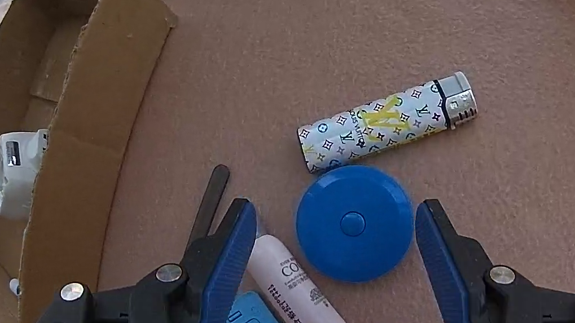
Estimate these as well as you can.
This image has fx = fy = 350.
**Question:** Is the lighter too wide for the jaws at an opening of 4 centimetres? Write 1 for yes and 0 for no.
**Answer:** 0

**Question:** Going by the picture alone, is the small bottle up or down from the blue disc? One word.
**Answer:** Down.

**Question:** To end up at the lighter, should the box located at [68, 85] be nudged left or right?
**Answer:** Right.

